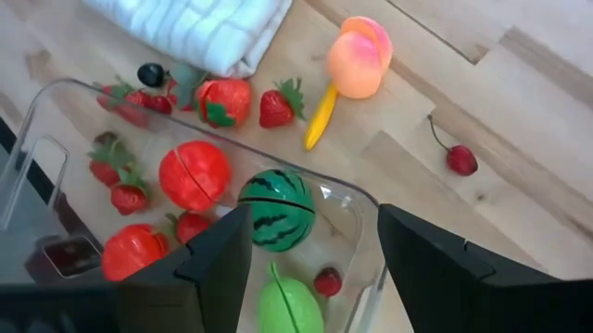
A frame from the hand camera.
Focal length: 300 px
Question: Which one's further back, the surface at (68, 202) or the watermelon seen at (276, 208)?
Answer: surface at (68, 202)

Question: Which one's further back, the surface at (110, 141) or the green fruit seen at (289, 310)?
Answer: surface at (110, 141)

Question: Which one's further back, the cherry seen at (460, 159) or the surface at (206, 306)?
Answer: cherry seen at (460, 159)

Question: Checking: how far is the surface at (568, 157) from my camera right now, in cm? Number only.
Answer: 22.7

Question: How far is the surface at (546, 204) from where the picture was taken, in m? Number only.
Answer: 0.228

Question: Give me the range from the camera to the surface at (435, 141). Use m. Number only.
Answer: 0.249

